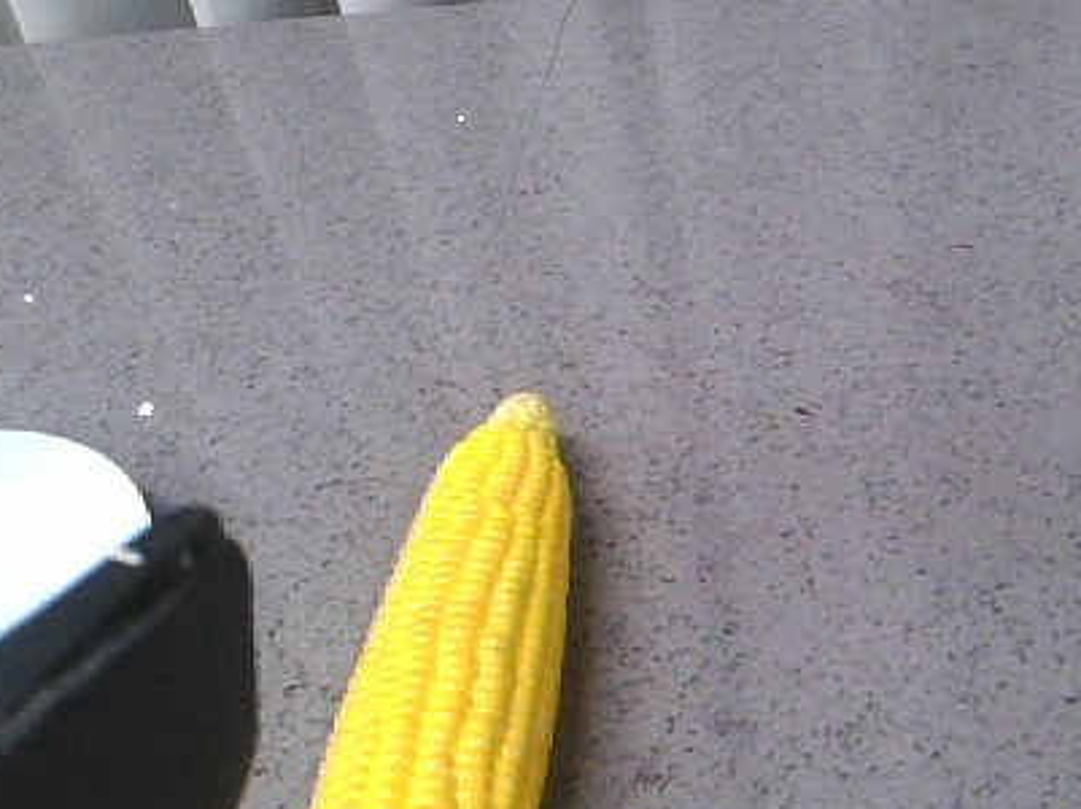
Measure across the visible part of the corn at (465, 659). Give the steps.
True size: about 4.8 cm
Opposite edges: (364, 642), (561, 677)
Apparent size = sqrt((561 - 364)^2 + (677 - 642)^2) = 200 px
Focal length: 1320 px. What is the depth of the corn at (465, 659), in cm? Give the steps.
Depth = focal length * true size / apparent size = 1320 * 4.8 / 200 = 31.7 cm
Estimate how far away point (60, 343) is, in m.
0.516
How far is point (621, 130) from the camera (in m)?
0.599
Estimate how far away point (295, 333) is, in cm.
50.0
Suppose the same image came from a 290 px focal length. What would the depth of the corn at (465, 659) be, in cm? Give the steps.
Depth = focal length * true size / apparent size = 290 * 4.8 / 200 = 7.0 cm
